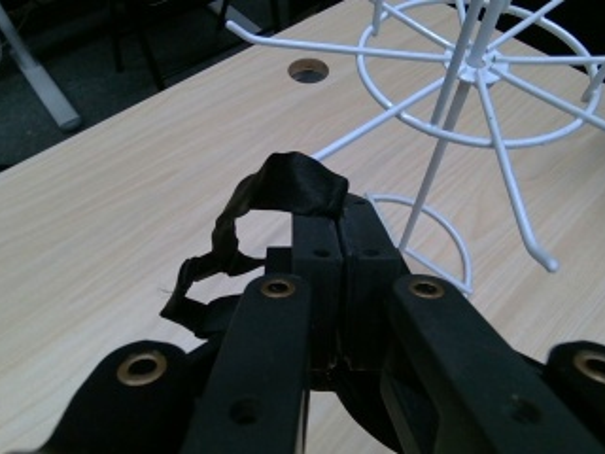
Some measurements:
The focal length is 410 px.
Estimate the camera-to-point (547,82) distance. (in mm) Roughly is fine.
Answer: 494
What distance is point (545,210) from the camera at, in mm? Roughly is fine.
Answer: 388
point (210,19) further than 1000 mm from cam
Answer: Yes
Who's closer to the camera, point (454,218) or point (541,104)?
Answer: point (454,218)
